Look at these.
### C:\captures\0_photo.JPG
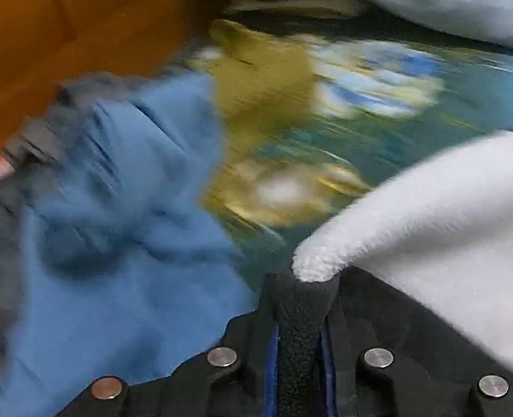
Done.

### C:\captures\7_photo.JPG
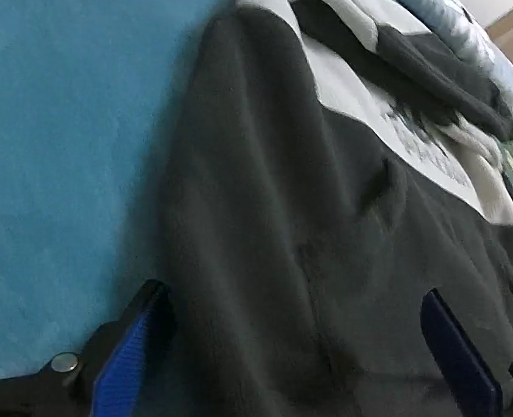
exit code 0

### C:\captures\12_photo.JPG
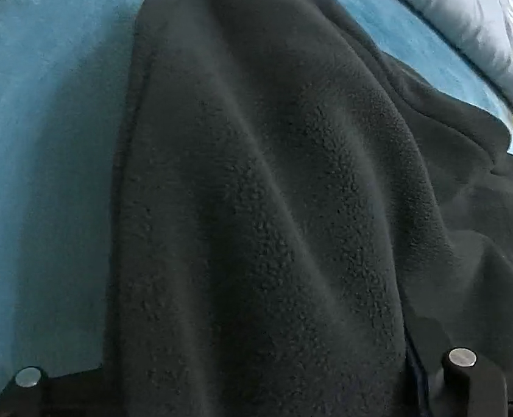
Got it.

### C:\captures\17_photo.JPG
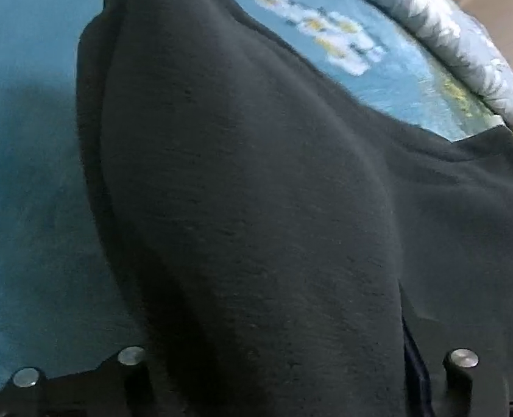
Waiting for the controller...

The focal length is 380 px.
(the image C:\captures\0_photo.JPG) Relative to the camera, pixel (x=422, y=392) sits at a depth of six centimetres.
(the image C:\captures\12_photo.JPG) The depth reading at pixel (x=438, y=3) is thirty-six centimetres.
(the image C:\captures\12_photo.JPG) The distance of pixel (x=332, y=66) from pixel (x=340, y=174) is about four centimetres.
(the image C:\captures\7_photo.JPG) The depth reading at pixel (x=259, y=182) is fourteen centimetres.
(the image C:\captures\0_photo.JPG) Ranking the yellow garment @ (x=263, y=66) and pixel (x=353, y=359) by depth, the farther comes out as the yellow garment @ (x=263, y=66).
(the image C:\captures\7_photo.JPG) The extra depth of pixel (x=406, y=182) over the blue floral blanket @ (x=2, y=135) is nine centimetres.
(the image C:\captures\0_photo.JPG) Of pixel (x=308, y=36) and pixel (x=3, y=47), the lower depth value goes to pixel (x=3, y=47).
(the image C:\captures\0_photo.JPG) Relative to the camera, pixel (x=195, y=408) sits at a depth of six centimetres.
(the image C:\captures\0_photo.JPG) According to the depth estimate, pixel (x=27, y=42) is forty-one centimetres from the camera.
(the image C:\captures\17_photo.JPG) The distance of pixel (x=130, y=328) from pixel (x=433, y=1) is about seventy-five centimetres.
